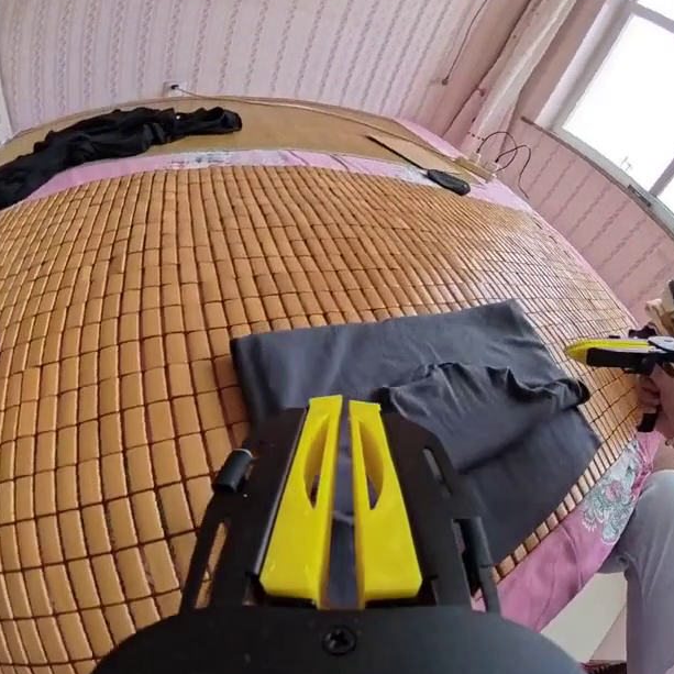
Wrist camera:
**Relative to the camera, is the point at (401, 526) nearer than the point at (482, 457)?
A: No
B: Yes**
B

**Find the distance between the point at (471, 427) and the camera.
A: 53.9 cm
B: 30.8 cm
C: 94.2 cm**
B

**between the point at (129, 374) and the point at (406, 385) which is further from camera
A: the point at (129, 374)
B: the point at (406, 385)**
B

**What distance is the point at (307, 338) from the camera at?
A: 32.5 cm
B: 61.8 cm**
A

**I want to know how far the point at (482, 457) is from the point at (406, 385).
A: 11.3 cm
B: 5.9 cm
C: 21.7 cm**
A

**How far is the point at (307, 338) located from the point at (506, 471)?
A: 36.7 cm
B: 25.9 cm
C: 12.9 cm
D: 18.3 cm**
B

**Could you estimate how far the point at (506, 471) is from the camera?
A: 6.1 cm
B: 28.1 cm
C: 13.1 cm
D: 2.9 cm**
B

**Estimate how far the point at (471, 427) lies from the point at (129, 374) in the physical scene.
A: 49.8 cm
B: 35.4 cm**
B

